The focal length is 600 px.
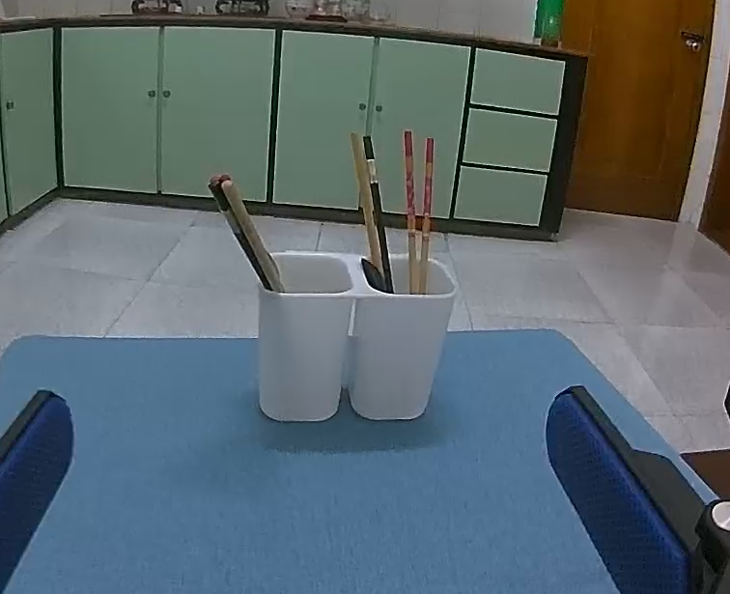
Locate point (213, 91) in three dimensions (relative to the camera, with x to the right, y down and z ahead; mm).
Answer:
(-566, -771, 2082)

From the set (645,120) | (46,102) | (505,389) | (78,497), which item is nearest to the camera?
(78,497)

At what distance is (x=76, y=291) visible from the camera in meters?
1.590

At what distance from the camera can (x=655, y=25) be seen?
7.846ft

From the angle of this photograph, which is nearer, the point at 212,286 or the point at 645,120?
the point at 212,286

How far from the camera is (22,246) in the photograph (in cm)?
179.1

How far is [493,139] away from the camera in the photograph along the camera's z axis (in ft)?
7.085

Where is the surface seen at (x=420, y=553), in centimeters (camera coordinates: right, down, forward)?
(3.9, 17.0, 36.4)

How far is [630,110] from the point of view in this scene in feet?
8.494

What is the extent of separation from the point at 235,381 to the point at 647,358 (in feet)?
4.701

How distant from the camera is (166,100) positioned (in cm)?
209.5

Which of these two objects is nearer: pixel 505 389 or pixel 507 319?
pixel 505 389

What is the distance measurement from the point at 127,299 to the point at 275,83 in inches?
39.33

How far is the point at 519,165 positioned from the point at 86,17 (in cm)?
181.7

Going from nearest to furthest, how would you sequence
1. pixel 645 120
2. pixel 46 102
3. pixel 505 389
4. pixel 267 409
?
pixel 267 409 → pixel 505 389 → pixel 46 102 → pixel 645 120

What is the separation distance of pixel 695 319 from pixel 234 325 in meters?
1.529

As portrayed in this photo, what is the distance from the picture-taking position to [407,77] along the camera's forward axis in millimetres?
2057

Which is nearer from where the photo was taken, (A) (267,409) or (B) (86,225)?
(A) (267,409)

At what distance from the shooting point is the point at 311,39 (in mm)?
1994

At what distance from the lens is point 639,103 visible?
2.570 m

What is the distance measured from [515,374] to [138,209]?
2.015 metres

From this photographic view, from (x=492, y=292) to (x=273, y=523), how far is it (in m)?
1.605

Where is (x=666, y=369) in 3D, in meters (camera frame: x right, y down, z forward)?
(0.869, 0.228, 1.542)
